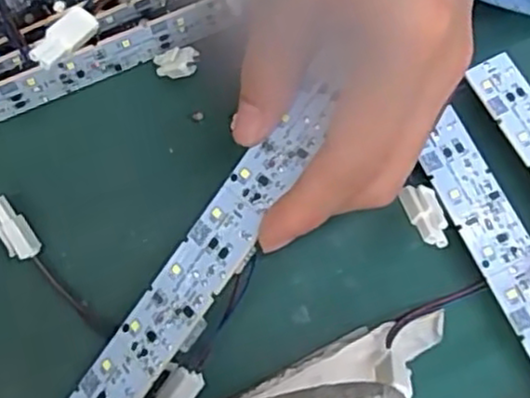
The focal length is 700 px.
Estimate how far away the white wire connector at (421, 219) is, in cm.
24.5
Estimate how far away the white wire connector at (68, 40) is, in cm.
22.9
